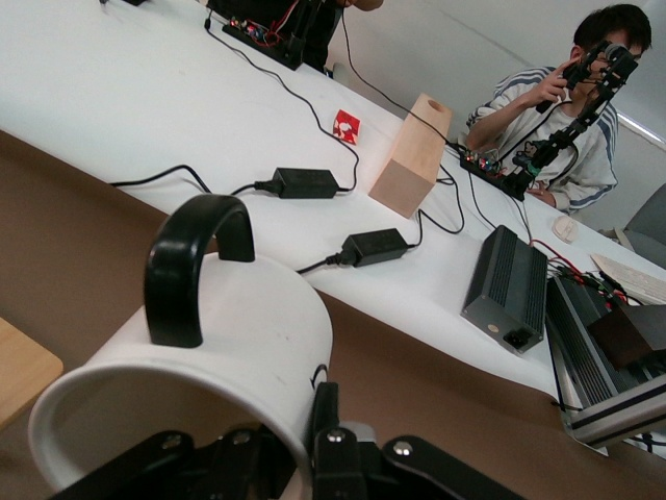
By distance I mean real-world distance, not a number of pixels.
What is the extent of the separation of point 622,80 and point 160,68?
1004mm

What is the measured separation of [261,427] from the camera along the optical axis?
123mm

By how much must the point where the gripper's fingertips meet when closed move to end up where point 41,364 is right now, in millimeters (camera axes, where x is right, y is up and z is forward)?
(-249, -34, 187)

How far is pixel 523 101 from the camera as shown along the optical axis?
1277 mm

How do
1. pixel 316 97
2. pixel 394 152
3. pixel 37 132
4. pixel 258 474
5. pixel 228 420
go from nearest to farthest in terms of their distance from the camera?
pixel 258 474, pixel 228 420, pixel 37 132, pixel 394 152, pixel 316 97

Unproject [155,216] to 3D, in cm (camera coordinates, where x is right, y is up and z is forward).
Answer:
(-23.2, 4.9, 51.6)

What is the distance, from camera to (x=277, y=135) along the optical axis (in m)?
0.767

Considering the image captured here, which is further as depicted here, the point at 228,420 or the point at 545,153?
the point at 545,153

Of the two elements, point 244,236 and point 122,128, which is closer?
point 244,236

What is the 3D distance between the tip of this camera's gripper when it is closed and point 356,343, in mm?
366

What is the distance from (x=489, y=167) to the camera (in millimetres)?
1081

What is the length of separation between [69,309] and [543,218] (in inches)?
42.05

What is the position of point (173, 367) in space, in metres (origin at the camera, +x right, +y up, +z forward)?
(-0.045, -0.031, 0.110)

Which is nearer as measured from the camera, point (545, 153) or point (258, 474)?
point (258, 474)

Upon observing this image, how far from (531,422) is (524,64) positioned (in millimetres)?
1702

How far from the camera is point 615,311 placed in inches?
26.84

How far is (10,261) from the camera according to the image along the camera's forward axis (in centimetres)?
40.2

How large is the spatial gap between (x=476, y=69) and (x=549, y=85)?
0.697m

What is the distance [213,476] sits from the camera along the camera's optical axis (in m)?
0.094

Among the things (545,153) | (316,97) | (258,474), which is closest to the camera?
(258,474)

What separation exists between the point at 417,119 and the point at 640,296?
721 millimetres

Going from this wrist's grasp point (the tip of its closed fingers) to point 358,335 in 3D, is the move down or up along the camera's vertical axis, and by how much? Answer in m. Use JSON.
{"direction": "down", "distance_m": 0.045}

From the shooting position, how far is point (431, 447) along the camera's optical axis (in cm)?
11.1

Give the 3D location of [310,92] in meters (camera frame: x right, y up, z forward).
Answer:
(-0.060, 0.381, 0.943)

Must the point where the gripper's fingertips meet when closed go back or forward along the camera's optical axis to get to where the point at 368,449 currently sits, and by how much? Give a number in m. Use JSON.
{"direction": "back", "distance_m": 0.045}

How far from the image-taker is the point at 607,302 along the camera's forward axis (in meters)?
0.834

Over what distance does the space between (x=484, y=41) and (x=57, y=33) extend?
163.2 cm
